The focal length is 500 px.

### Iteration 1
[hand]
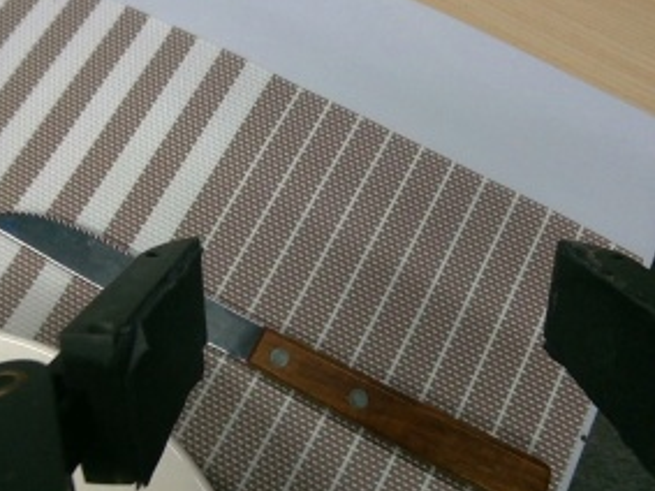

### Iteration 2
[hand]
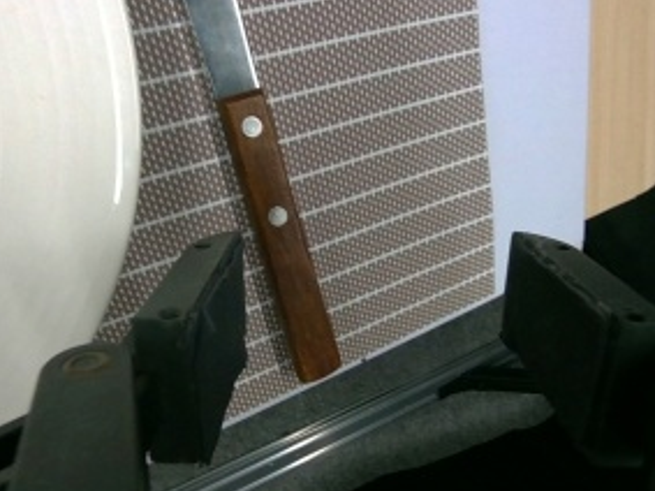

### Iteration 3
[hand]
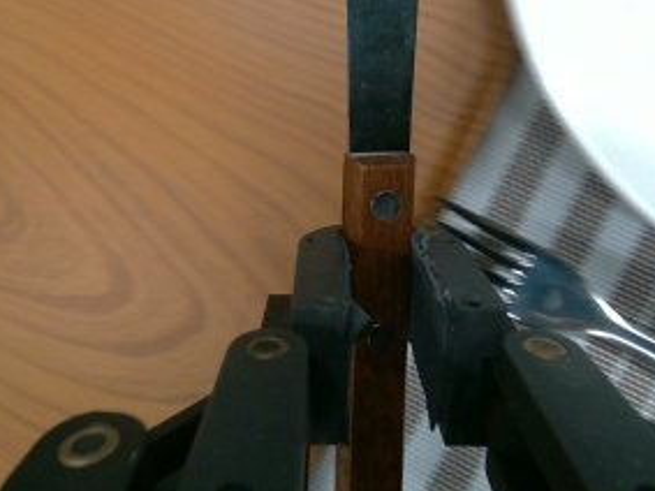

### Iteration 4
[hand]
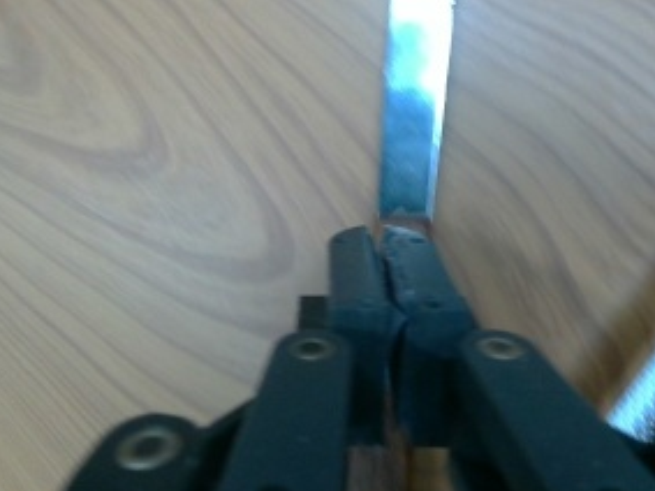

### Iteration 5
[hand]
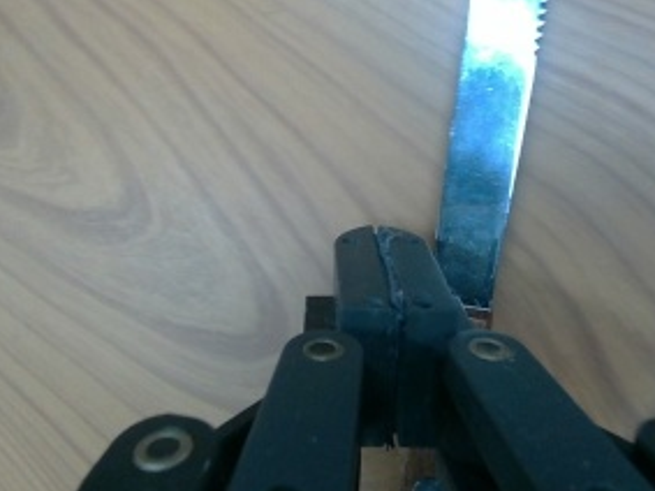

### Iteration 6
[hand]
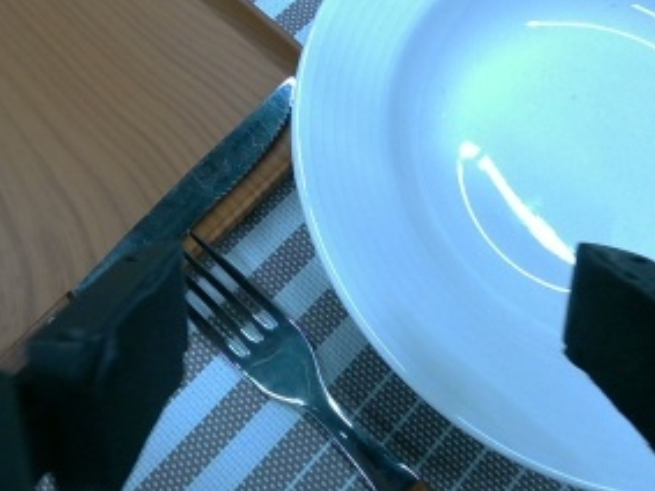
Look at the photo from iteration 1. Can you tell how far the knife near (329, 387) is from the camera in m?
0.156 metres
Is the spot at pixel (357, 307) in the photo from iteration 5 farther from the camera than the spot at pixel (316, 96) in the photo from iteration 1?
no
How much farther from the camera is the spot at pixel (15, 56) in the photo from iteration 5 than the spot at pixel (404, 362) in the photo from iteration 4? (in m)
0.063 metres
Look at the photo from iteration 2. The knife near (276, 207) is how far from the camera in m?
0.151 metres
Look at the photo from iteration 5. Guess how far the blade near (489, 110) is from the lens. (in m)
0.105 metres
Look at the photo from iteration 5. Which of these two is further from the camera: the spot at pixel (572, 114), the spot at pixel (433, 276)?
the spot at pixel (572, 114)
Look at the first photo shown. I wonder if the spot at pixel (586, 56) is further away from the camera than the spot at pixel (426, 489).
yes
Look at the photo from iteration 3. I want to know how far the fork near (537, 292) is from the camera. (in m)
0.153 metres
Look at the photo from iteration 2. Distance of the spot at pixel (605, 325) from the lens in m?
0.072 metres
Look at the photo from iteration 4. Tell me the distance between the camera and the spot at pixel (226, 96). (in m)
0.135 metres
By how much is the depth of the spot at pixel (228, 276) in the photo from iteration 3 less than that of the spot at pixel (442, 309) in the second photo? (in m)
0.044 metres
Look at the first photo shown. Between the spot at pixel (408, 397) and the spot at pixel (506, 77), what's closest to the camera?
the spot at pixel (408, 397)
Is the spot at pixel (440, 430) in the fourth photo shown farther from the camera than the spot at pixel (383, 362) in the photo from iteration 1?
no
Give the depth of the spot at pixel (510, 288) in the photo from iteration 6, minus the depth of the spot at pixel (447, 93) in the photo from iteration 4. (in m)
0.039 metres
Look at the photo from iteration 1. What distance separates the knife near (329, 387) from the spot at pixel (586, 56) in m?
0.186 metres
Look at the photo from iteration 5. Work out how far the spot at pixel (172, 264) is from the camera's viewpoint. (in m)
0.124 metres
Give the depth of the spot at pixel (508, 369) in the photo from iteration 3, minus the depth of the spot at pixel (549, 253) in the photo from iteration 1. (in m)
-0.108 metres
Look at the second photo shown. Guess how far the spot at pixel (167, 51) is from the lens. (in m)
0.137 metres
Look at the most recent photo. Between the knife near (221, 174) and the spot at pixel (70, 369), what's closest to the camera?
the spot at pixel (70, 369)
